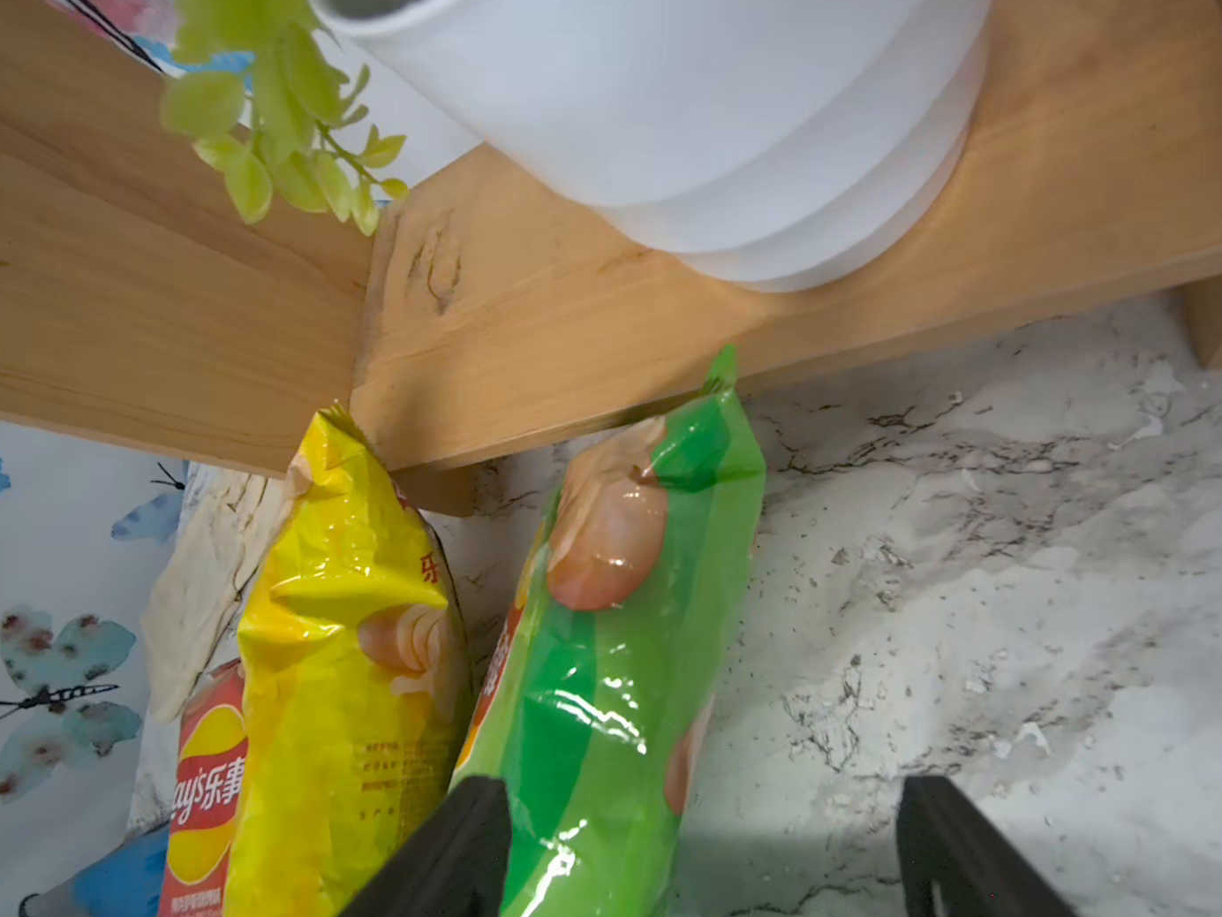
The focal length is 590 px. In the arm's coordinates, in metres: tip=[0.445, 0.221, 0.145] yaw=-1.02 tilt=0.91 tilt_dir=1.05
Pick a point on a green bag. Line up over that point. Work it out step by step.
Green bag: at (632, 583)
Going straight down, the gripper lands at: (895, 744)
Error right in the image ≈ -0.022 m
Error up in the image ≈ 0.038 m
Image right, in the arm's axes = (cos(yaw), sin(yaw)) = (cos(-1.02), sin(-1.02)) = (0.523, -0.852)
Image up, in the arm's axes = (-sin(yaw), cos(yaw)) = (0.852, 0.523)
Move = error right · image right + error up · image up = -0.022 · (0.523, -0.852) + 0.038 · (0.852, 0.523) = (0.021, 0.039) m
Target = tip + move = (0.445, 0.221) + (0.021, 0.039) = (0.466, 0.260) m
Distance to move = √(0.021² + 0.039²) = 0.044 m
Lined up already (within 0.02 m)? 0.044 ≥ 0.02, so no
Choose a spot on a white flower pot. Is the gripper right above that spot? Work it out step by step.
White flower pot: at (738, 97)
Going straight down, the gripper lands at: (895, 744)
Error right in the image ≈ 0.023 m, after correcting for the viewing angle (in raw pixels, the point is left of the landing spot)
Error up in the image ≈ 0.103 m
Image right, in the arm's axes = (cos(yaw), sin(yaw)) = (cos(-1.02), sin(-1.02)) = (0.523, -0.852)
Image up, in the arm's axes = (-sin(yaw), cos(yaw)) = (0.852, 0.523)
Move = error right · image right + error up · image up = 0.023 · (0.523, -0.852) + 0.103 · (0.852, 0.523) = (0.100, 0.034) m
Target = tip + move = (0.445, 0.221) + (0.100, 0.034) = (0.545, 0.255) m
Distance to move = √(0.100² + 0.034²) = 0.106 m
Lined up (within 0.02 m)? 0.106 ≥ 0.02, so no
